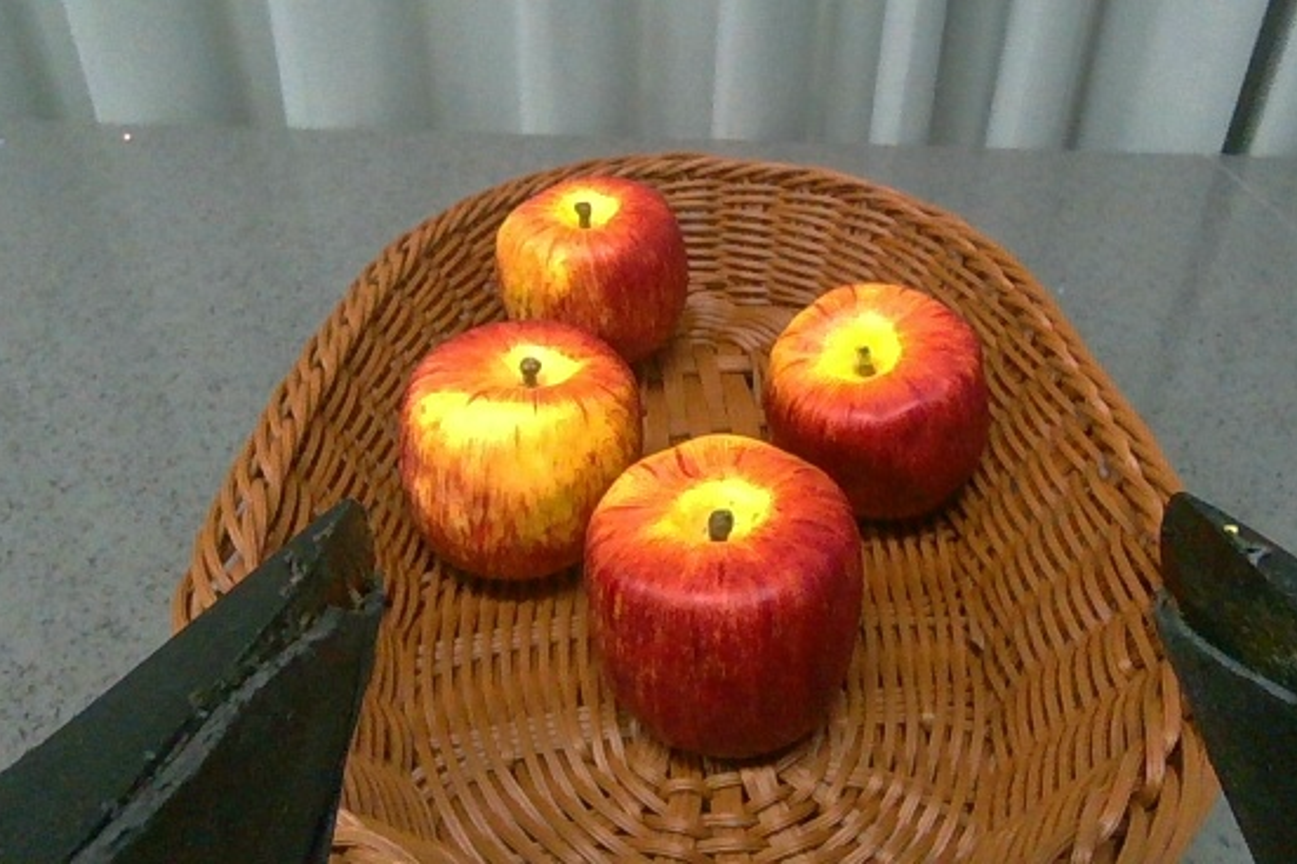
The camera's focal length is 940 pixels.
Q1. If the apple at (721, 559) were picked up and set down at the basket at (1008, 723), which way would it have moved across the image: left or right?
A1. right

Q2. Judging by the image, which way, down or up, should the basket at (1008, 723) go to reach the apple?
A2. up

Q3. Can you confirm whether the apple is wider than 0.03 meters? Yes or no?
A3. Yes

